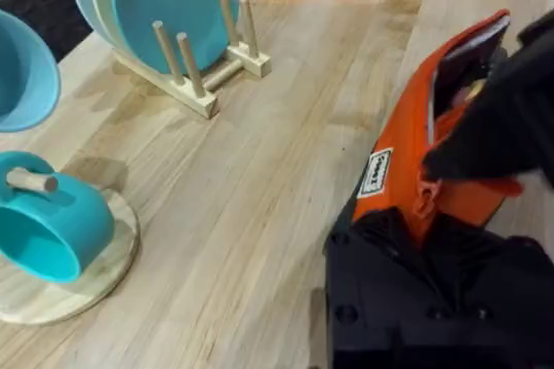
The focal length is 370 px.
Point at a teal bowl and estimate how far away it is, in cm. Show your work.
Location: (13, 71)
Endpoints: (26, 24), (26, 129)
Apparent size = 129 - 24 = 105 px
Physical size: about 5.1 cm
Depth = focal length * physical size / apparent size = 370 * 5.1 / 105 = 18.0 cm
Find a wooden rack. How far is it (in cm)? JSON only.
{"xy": [191, 64], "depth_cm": 28.9}
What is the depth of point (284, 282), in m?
0.249
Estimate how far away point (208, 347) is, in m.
0.226
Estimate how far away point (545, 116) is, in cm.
9.4
